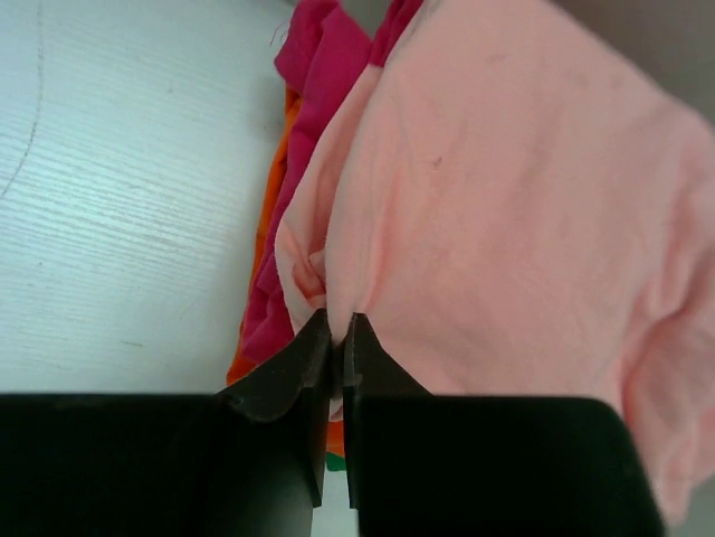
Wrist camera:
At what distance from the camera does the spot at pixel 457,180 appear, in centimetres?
Somewhere near 19.5 cm.
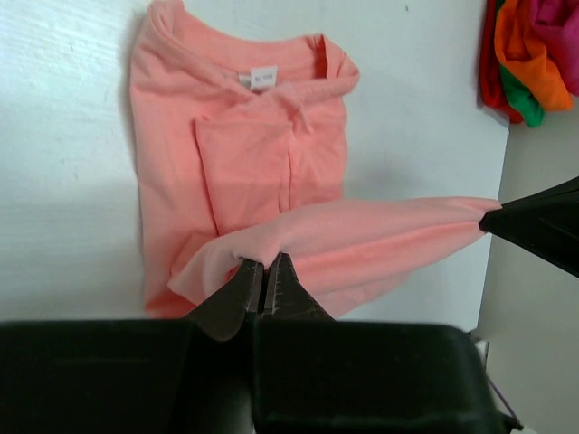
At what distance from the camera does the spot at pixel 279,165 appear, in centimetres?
Somewhere near 32.5 cm.
